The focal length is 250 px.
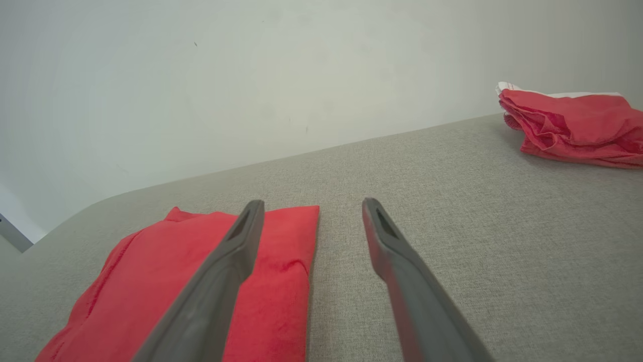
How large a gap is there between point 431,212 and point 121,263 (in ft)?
1.019

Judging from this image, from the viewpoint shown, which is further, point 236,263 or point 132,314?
point 132,314

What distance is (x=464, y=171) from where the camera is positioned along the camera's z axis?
0.278 m

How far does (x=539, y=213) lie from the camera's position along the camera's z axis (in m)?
0.204

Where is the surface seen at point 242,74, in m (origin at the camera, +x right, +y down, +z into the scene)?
(-0.181, -0.285, 0.556)

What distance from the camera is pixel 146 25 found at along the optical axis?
0.519 meters

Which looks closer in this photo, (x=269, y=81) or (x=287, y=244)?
(x=287, y=244)

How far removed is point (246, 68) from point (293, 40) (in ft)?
0.395

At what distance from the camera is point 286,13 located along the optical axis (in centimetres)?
48.9

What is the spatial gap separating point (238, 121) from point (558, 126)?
593mm

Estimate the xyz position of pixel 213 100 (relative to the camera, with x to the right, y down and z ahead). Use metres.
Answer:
(-0.261, -0.241, 0.589)

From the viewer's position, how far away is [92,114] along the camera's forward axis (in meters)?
0.634

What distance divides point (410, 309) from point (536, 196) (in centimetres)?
23.7

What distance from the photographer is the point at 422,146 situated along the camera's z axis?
35.9cm

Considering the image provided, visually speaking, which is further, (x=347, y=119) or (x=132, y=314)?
(x=347, y=119)

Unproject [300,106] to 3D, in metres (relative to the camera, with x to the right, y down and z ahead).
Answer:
(-0.052, -0.221, 0.580)

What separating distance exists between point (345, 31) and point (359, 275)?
1.652 feet

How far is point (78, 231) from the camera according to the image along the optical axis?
403 millimetres

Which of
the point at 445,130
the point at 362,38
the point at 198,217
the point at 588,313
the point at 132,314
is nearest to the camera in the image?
the point at 588,313

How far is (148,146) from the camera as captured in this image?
665 mm

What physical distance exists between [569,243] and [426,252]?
10.3cm

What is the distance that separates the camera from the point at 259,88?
0.567 m

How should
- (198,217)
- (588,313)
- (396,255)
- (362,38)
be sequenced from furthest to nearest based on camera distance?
(362,38)
(198,217)
(588,313)
(396,255)
